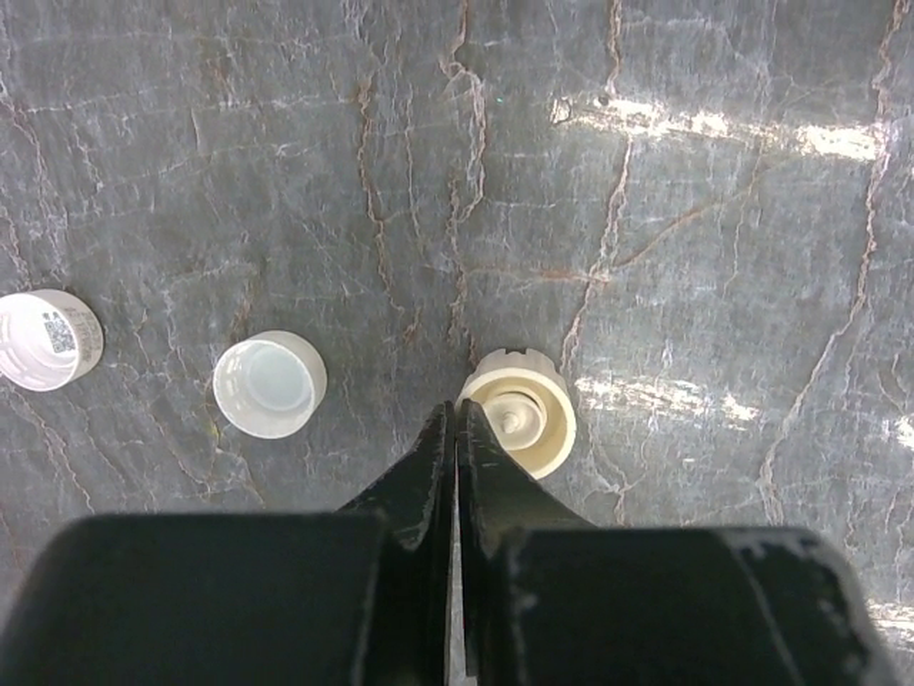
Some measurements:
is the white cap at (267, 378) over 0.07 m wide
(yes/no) No
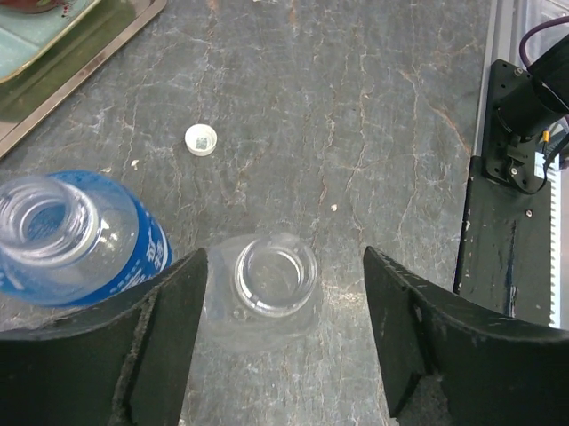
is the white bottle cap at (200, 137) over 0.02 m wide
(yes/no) Yes
